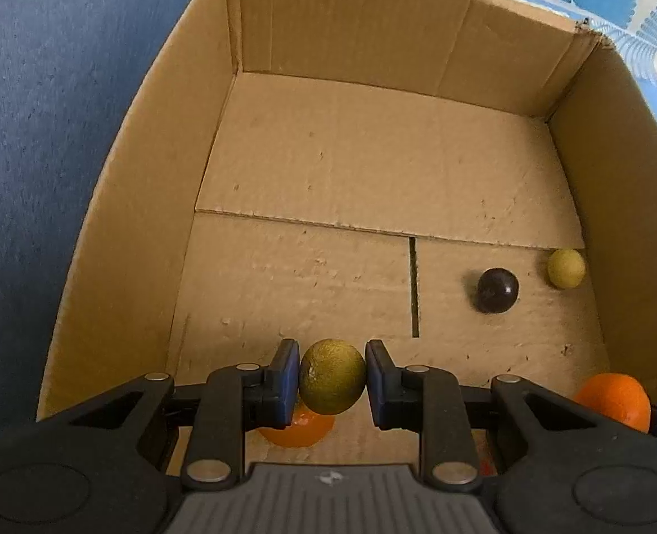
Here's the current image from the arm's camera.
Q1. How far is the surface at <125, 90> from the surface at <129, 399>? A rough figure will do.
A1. 22 centimetres

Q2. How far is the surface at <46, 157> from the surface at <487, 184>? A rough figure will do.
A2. 27 centimetres

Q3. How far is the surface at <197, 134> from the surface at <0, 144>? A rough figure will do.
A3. 12 centimetres

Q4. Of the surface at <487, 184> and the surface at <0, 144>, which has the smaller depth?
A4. The surface at <0, 144>

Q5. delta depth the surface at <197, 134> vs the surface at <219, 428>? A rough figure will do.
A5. 15 centimetres

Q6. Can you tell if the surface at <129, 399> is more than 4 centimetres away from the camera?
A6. Yes

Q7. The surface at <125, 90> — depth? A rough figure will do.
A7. 23 centimetres

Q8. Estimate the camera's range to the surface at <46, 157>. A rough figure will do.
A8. 16 centimetres

